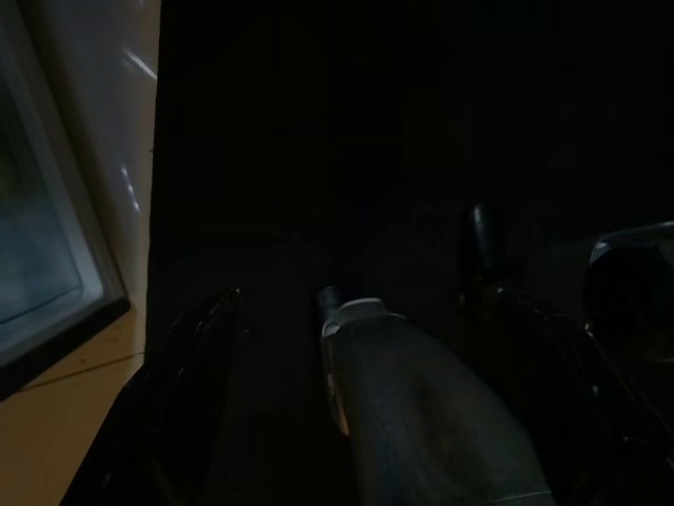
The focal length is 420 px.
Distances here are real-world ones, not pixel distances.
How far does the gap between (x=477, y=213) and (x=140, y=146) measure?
0.49 metres

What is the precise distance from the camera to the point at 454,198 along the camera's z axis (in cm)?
62.5

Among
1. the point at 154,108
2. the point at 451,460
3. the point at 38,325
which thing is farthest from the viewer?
the point at 154,108

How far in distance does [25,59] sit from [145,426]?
612 millimetres

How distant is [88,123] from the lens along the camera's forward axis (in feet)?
1.77

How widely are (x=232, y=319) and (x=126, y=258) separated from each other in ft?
1.77

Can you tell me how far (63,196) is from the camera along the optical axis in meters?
0.50

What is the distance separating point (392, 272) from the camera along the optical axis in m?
0.63

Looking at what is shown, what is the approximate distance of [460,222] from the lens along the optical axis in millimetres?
633

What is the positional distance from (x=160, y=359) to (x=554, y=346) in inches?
2.91

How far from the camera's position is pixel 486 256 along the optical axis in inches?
25.28

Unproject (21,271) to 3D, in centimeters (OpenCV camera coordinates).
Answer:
(-32.8, 1.6, 42.5)

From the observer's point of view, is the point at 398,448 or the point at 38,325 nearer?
the point at 398,448

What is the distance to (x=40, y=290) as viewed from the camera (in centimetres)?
43.5

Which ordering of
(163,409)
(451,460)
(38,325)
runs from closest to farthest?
(163,409), (451,460), (38,325)

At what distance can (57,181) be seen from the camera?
497 mm

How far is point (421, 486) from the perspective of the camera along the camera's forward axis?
13.0cm

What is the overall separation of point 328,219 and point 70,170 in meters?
0.34

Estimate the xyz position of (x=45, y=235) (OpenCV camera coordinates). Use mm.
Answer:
(-333, -23, 467)

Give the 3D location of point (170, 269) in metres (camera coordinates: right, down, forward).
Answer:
(-0.239, 0.019, 0.586)

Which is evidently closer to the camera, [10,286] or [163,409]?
[163,409]

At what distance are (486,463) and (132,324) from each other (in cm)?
56.2

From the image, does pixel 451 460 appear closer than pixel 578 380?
No
